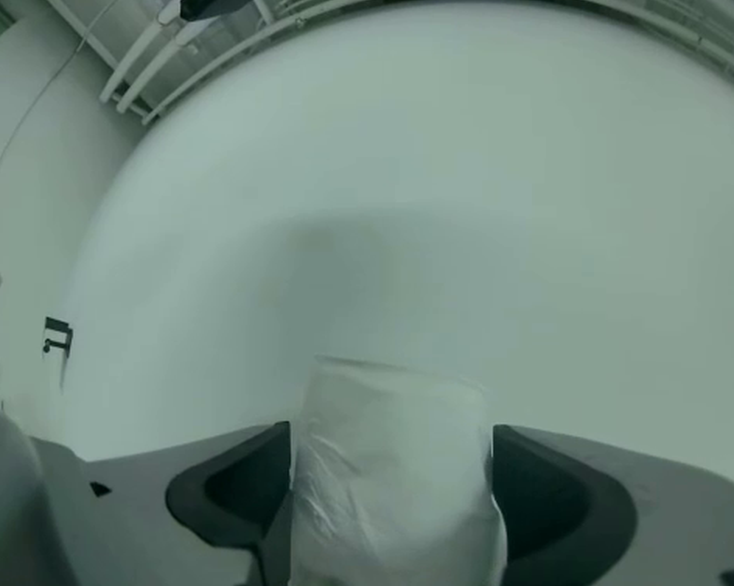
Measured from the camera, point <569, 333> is 12cm away.
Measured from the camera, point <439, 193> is 19cm away.
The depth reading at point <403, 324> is 16cm.
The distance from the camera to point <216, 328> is 21cm.
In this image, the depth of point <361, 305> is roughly 17cm.
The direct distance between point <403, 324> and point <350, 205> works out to 12cm.
